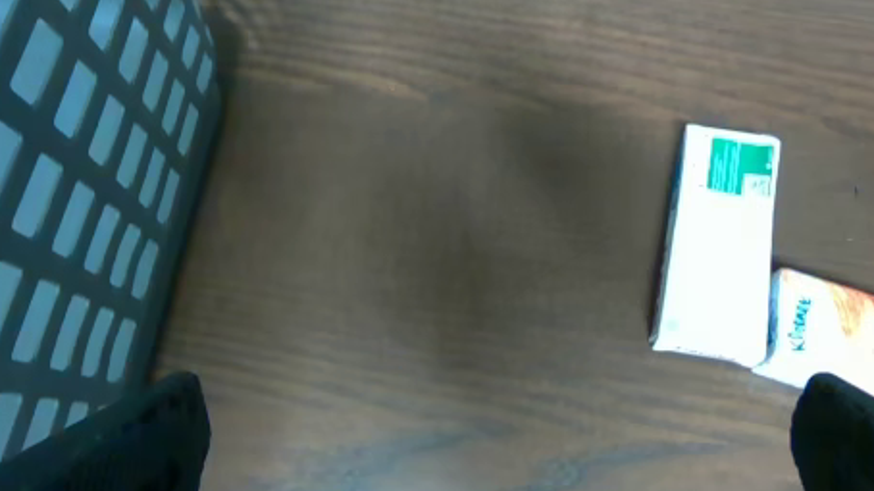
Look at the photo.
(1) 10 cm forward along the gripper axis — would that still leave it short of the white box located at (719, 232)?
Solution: yes
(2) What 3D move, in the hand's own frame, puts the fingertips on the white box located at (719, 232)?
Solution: right by 11.3 cm, down by 9.0 cm and forward by 20.6 cm
